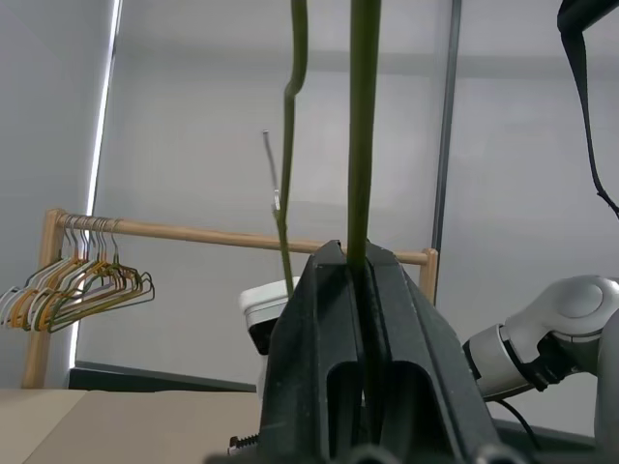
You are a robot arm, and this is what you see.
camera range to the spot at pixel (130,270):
0.811 m
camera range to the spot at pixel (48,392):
0.664 m
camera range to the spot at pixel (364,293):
0.074 m
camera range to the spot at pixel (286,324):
0.069 m
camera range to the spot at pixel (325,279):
0.073 m
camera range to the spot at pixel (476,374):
0.365 m
